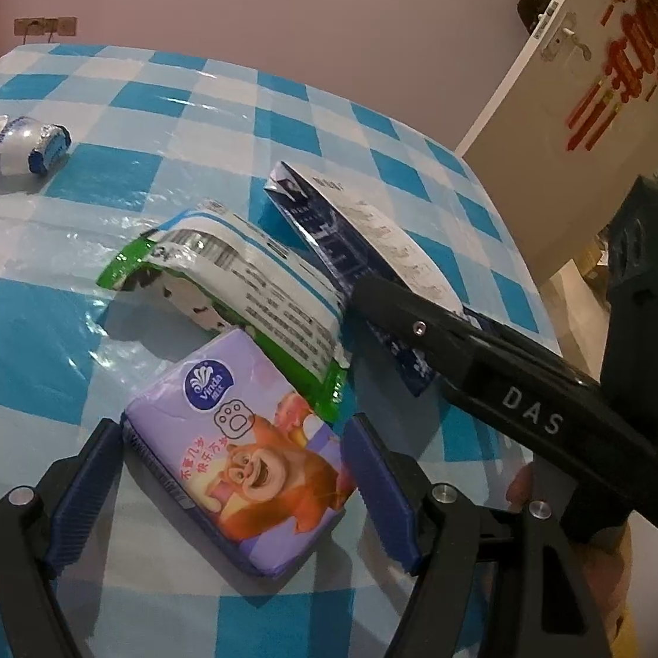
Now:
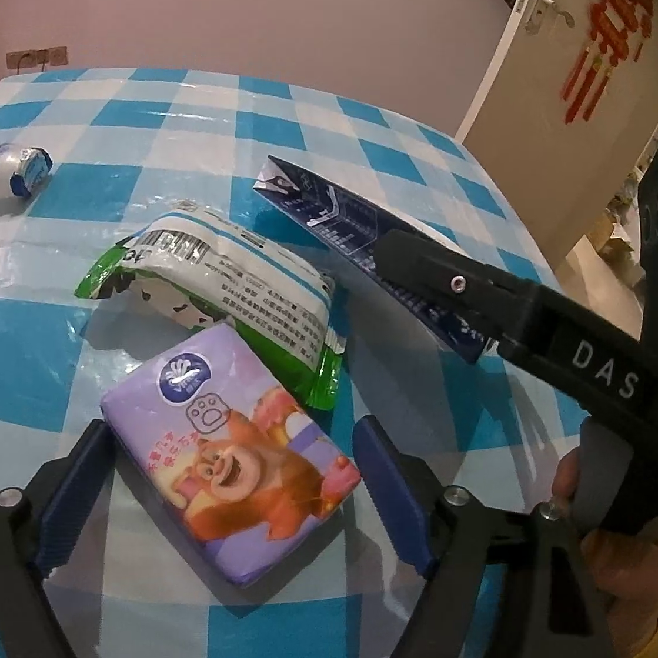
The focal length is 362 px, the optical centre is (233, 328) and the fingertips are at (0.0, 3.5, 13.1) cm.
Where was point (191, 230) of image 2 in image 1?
[221, 234]
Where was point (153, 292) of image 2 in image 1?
[175, 290]
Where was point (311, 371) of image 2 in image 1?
[320, 383]
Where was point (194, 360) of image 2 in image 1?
[217, 367]
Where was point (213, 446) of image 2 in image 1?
[241, 451]
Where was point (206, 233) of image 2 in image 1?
[235, 239]
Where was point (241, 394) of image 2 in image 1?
[262, 398]
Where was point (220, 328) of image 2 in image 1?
[237, 334]
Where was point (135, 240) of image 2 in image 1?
[161, 235]
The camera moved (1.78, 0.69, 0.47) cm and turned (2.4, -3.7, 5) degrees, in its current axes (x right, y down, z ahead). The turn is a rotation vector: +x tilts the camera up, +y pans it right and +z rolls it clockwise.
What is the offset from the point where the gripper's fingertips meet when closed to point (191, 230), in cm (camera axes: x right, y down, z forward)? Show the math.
Match in image 1: (221, 234)
Lens distortion: small
Corrected for the turn = (221, 234) rotated by (-2.4, 3.7, -5) degrees = (237, 250)
Disparity in x = 237 - 191 = 46 px
Pixels from centre = 237 - 233 = 4 px
Depth = (focal length * move right - pixels from centre * move ahead) / disparity = (362 * 1.78 - 4 * 0.47) / 46 = (644.36 - 1.88) / 46 = 642.48 / 46 = 14.0 cm
Right of the camera = (x - centre x) * depth / focal length = (191 - 233) * 14.0 / 362 = -1.6 cm
Down from the camera = (y - centre y) * depth / focal length = (230 - 328) * 14.0 / 362 = -3.8 cm
From the fingertips = (right, down, depth) - fingertips = (-1.6, -3.8, 14.0) - (0.0, 3.5, 13.1) = (-1.6, -7.3, 0.9) cm
Is that point where the fingertips would close? no
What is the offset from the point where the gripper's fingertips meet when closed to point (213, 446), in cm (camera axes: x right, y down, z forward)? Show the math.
Match in image 1: (241, 451)
Lens distortion: small
Corrected for the turn = (241, 451) rotated by (-2.4, 3.7, -5) degrees = (276, 467)
Disparity in x = 276 - 213 = 63 px
Pixels from centre = 276 - 233 = 43 px
Depth = (focal length * move right - pixels from centre * move ahead) / disparity = (362 * 1.78 - 43 * 0.47) / 63 = (644.36 - 20.21) / 63 = 624.15 / 63 = 9.9 cm
Right of the camera: about -0.6 cm
Down from the camera: about 3.4 cm
From the fingertips = (right, down, depth) - fingertips = (-0.6, 3.4, 9.9) - (0.0, 3.5, 13.1) = (-0.6, -0.1, -3.2) cm
Is that point where the fingertips would close? maybe
